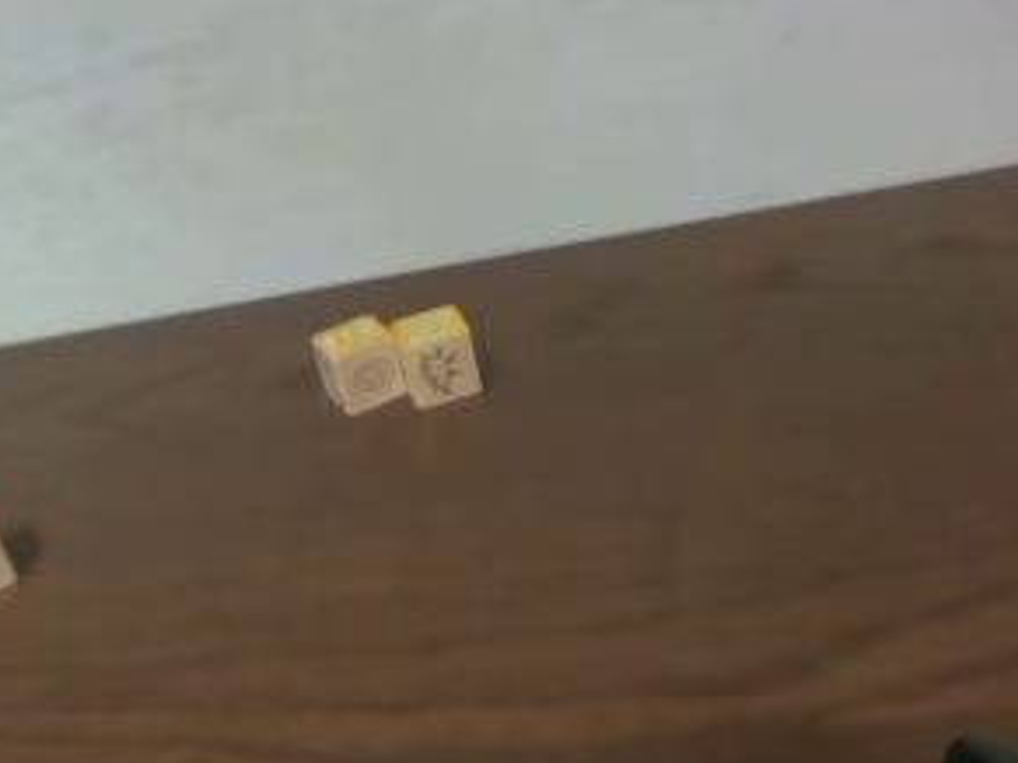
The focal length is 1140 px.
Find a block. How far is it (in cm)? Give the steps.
Location: (435, 341)
Opposite edges: (425, 311), (451, 402)
Size in pixels = sqrt((451 - 425)^2 + (402 - 311)^2) = 95 px
Physical size: about 4.0 cm
Distance = focal length * physical size / size in pixels = 1140 * 4.0 / 95 = 48.0 cm
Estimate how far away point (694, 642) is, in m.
0.335
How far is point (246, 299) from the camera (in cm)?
62.7
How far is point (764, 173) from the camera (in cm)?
55.4
